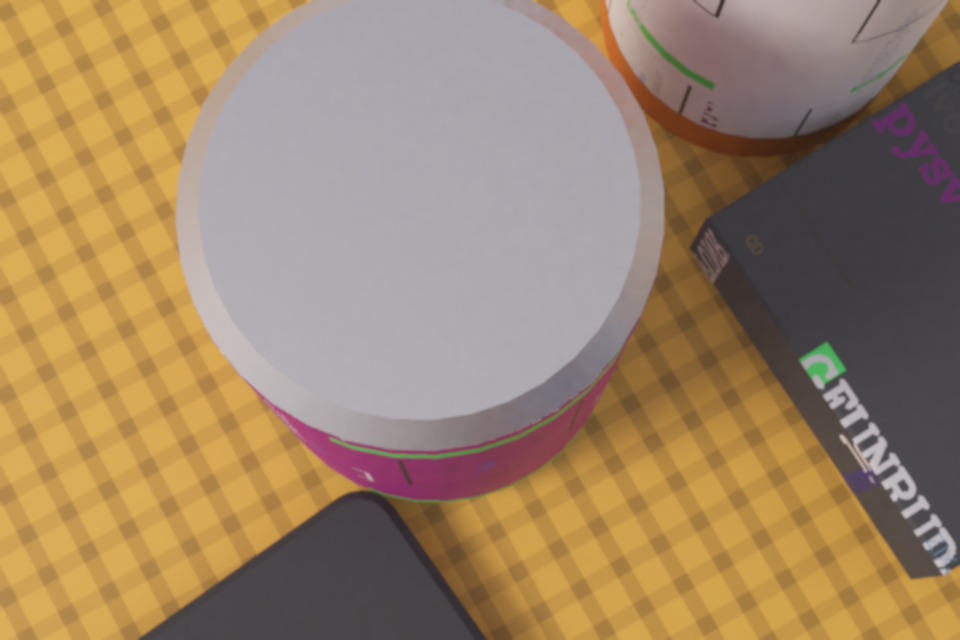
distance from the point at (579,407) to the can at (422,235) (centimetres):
4.5
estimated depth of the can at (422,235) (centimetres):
25.9
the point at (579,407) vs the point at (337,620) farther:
point at (337,620)
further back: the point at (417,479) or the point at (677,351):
point at (677,351)
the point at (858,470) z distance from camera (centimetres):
34.6
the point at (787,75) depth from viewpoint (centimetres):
32.0
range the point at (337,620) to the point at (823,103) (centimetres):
13.9
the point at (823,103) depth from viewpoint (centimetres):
33.9
